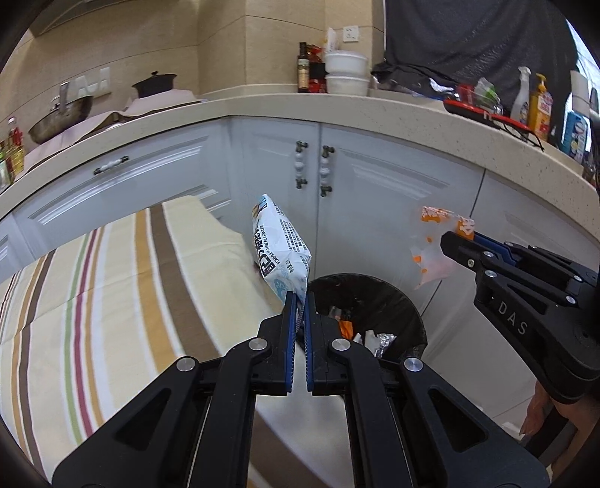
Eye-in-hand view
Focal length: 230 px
1. How far off is the wrapper at (437, 244) from whoever took this picture (millimetres)?
163 millimetres
2. How far off is point (282, 392) from whoever took this picture (millimetres)?
65 millimetres
3. How far off is the striped cloth at (112, 285) from whoever took this picture (millimetres)?
219 millimetres
